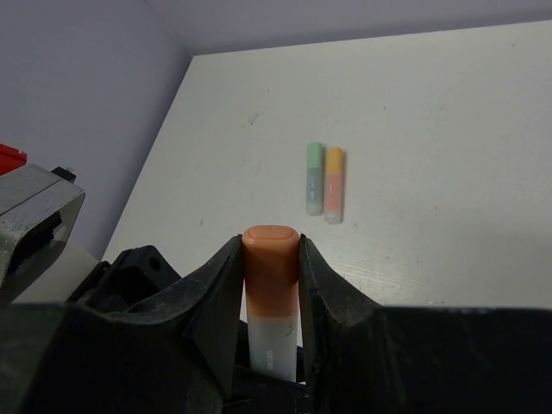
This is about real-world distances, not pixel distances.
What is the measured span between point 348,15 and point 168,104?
1.514 ft

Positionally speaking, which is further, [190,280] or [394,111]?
[394,111]

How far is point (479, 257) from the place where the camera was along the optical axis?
39.7 cm

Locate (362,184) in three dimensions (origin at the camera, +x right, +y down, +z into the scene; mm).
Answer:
(117, -31, 496)

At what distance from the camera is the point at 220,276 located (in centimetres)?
10.0

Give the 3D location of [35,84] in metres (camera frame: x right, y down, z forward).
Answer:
(-0.423, -0.206, 0.574)

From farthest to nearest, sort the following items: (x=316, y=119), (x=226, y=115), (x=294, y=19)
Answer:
(x=226, y=115)
(x=294, y=19)
(x=316, y=119)

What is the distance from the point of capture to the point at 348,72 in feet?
1.92

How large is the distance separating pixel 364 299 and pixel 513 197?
41.3 cm

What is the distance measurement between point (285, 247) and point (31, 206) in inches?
3.61

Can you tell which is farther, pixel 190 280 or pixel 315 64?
pixel 315 64

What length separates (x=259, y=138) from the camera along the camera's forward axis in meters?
0.62

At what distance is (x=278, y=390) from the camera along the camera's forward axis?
173 mm

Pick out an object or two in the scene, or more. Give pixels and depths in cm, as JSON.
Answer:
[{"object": "green pen", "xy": [315, 177], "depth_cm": 51.9}, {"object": "orange cap", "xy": [271, 260], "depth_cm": 13.7}]

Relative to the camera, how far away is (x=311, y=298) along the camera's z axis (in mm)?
84

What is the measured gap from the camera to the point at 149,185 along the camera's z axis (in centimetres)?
70.9

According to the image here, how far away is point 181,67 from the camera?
830 mm
